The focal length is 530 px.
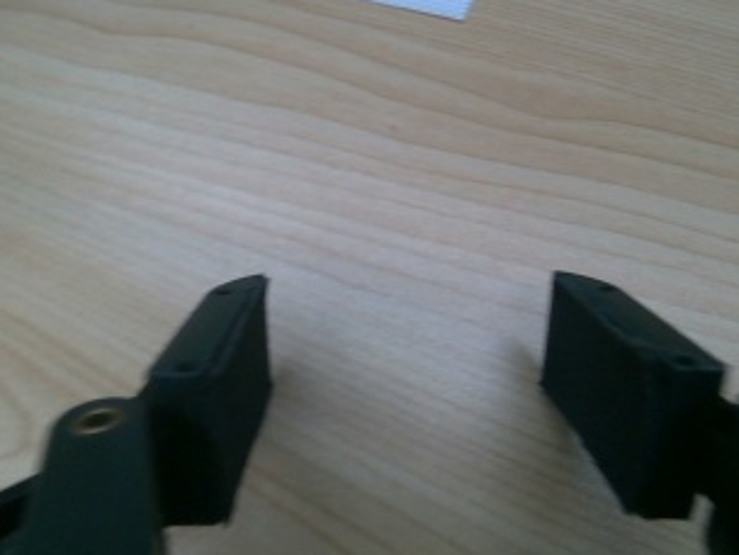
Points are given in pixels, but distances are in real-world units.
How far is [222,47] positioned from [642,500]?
15.4 cm

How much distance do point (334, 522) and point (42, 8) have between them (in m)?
0.177

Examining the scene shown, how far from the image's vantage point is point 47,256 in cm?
12.2

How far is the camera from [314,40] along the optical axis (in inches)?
6.26

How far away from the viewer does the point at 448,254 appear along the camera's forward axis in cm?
12.3

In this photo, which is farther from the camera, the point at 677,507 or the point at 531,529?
the point at 531,529

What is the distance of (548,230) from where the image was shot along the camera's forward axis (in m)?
0.127

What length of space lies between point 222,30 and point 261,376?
122 mm

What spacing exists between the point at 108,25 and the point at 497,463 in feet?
0.547

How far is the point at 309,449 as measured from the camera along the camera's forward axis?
10.2cm

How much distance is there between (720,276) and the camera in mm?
122

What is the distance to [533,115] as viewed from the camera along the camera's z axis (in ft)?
0.477

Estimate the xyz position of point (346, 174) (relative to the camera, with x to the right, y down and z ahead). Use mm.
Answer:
(-6, -26, 135)

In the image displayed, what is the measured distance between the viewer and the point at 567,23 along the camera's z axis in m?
0.164

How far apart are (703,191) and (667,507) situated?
9.4cm

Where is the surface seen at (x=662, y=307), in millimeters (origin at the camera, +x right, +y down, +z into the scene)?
(65, 7, 117)

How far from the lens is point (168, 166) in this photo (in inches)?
5.32

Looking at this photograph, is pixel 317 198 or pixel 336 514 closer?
pixel 336 514

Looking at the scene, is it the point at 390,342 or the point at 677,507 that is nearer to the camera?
the point at 677,507

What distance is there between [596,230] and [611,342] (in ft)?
0.205

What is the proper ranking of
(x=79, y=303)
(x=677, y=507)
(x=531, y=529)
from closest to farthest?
(x=677, y=507)
(x=531, y=529)
(x=79, y=303)

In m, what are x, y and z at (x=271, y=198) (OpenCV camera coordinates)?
(-0.024, -0.020, 0.131)

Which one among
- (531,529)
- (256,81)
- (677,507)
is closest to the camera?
(677,507)
